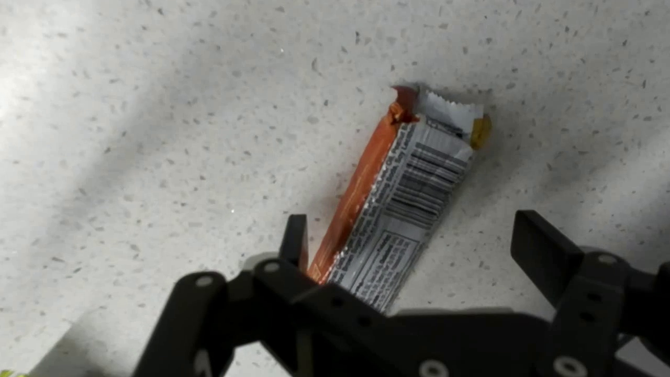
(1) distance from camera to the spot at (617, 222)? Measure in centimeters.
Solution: 20.5 centimeters.
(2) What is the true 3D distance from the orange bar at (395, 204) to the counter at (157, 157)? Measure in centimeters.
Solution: 10.0 centimeters.
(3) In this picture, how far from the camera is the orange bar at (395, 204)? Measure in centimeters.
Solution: 15.3 centimeters.
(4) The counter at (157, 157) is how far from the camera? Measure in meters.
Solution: 0.159 meters.
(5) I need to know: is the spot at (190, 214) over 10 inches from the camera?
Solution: Nope.
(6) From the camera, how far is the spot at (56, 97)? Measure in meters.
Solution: 0.146 meters.
